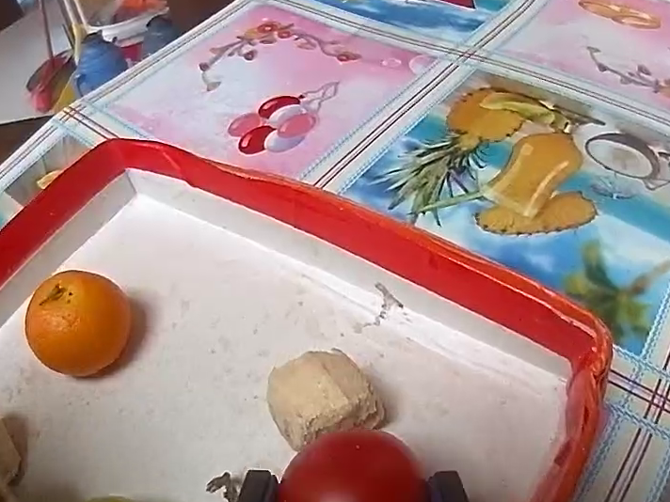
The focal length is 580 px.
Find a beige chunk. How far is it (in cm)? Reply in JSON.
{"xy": [315, 394], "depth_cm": 13.6}
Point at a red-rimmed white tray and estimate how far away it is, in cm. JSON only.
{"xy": [243, 272], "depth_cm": 19.2}
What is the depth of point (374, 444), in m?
0.113
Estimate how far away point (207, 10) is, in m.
1.337
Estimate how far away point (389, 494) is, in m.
0.106
